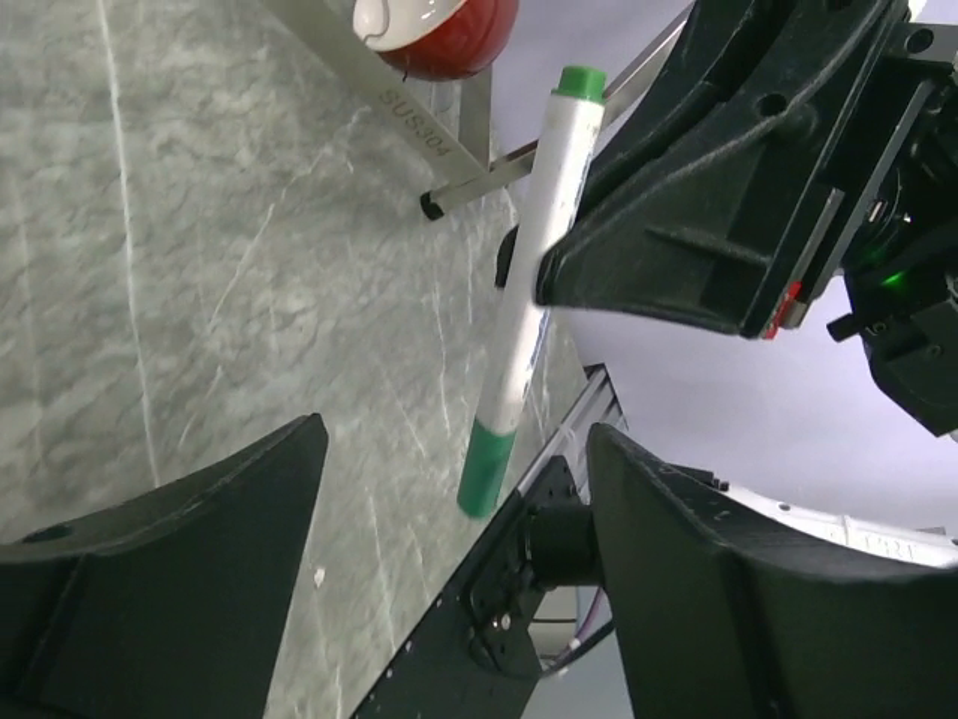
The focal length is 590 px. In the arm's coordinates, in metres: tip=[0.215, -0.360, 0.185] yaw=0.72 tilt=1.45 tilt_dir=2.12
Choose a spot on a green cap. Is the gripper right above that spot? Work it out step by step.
Green cap: at (584, 83)
Spot straight below the gripper: (116, 511)
Offset right in the image ≈ -0.030 m (measured in the arm's xy plane; from this camera angle, the point appears right of the landing spot)
Offset up in the image ≈ 0.060 m
Image right, in the arm's axes = (cos(yaw), sin(yaw)) = (cos(0.72), sin(0.72)) = (0.752, 0.659)
Image up, in the arm's axes = (-sin(yaw), cos(yaw)) = (-0.659, 0.752)
Move = offset right * image right + offset up * image up = -0.030 * (0.752, 0.659) + 0.060 * (-0.659, 0.752) = (-0.062, 0.025) m
Target = tip + move = (0.215, -0.360) + (-0.062, 0.025) = (0.153, -0.335) m
Distance to move = sqrt((-0.062)^2 + 0.025^2) = 0.067 m
Lined up (within 0.02 m)? 0.067 >= 0.02, so no
